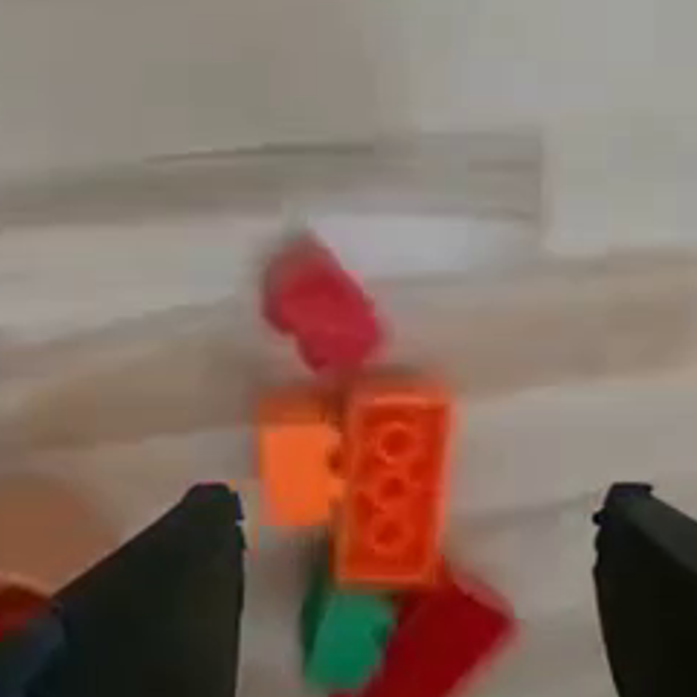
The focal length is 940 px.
Question: Taking the top-left corner as the origin, which would have the maximum y pixel coordinate, the red block located at (323, 300) or the orange block located at (387, 474)?
1. the red block
2. the orange block
Answer: 2

Question: If y coordinates were measured upward from the bottom edge of the photo, which of the red block located at (323, 300) or the orange block located at (387, 474) would have the larger y?
1. the orange block
2. the red block
Answer: 2

